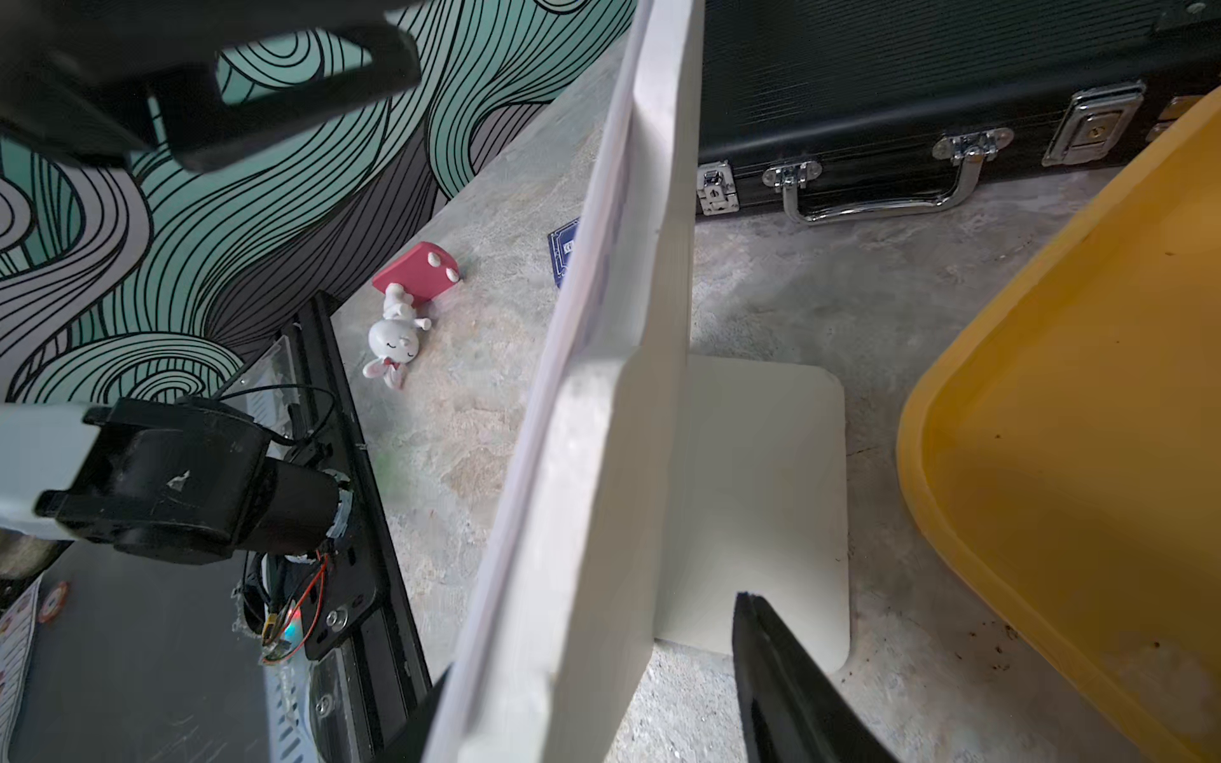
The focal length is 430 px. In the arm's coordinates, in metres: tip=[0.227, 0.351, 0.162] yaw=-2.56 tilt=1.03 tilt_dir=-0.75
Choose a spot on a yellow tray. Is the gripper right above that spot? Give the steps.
Yellow tray: pixel (1062, 425)
Spot straight below the gripper: (732, 636)
Error right in the image ≈ 0.163 m
Error up in the image ≈ 0.081 m
Image right, in the arm's axes = (cos(yaw), sin(yaw)) = (cos(-2.56), sin(-2.56)) = (-0.836, -0.549)
Image up, in the arm's axes = (-sin(yaw), cos(yaw)) = (0.549, -0.836)
Move = error right × image right + error up × image up = 0.163 × (-0.836, -0.549) + 0.081 × (0.549, -0.836) = (-0.092, -0.157) m
New position = tip + move = (0.227, 0.351) + (-0.092, -0.157) = (0.135, 0.194) m
Length of the move = √((-0.092)² + (-0.157)²) = 0.182 m
Lined up (within 0.02 m)? 0.182 ≥ 0.02, so no
